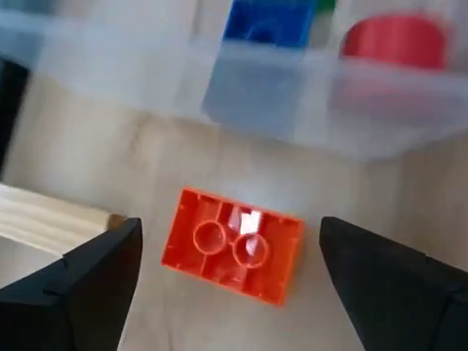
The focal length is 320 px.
### In the camera's view, would moving the gripper a little to the left bring it sideways nearer to the plain wooden bar at 43,215?
yes

### If the plain wooden bar at 43,215 and the orange-red studded brick at 230,246 were swept rightward together in the camera's view, which of the plain wooden bar at 43,215 or the orange-red studded brick at 230,246 would be at the back, liable to be bumped from behind?
the plain wooden bar

